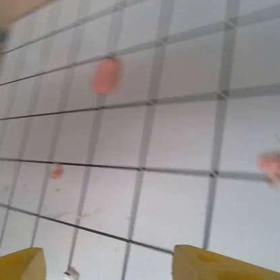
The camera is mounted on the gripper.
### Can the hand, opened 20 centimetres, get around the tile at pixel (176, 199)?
yes

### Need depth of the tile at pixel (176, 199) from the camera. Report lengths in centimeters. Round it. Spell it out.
thirty-three centimetres

